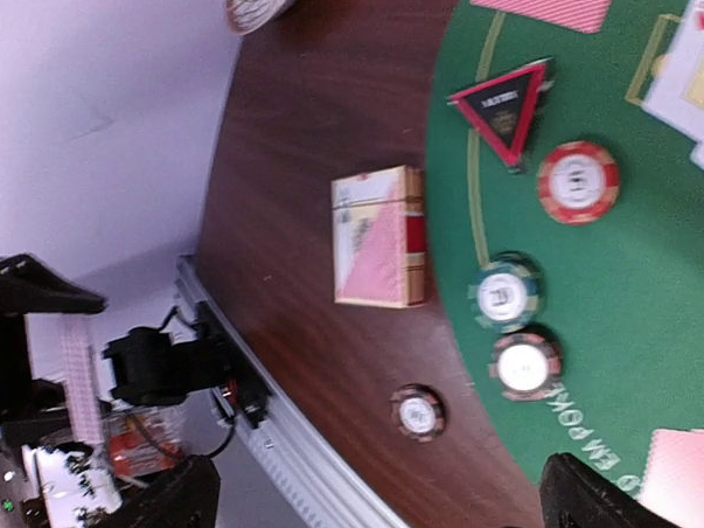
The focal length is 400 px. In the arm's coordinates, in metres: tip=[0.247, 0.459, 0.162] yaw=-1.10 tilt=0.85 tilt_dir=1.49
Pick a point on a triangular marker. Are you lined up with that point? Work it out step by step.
Triangular marker: pixel (499, 106)
Where the gripper would land if lowered vertically: (559, 372)
Gap right in the picture ≈ -0.026 m
Gap up in the picture ≈ 0.146 m
Picture right, in the arm's axes = (cos(yaw), sin(yaw)) = (cos(-1.10), sin(-1.10)) = (0.454, -0.891)
Picture up, in the arm's axes = (-sin(yaw), cos(yaw)) = (0.891, 0.454)
Move = gap right × picture right + gap up × picture up = -0.026 × (0.454, -0.891) + 0.146 × (0.891, 0.454) = (0.118, 0.089) m
New position = tip + move = (0.247, 0.459) + (0.118, 0.089) = (0.365, 0.548) m
Distance to move = √(0.118² + 0.089²) = 0.148 m
Lined up (within 0.02 m)? 0.148 ≥ 0.02, so no
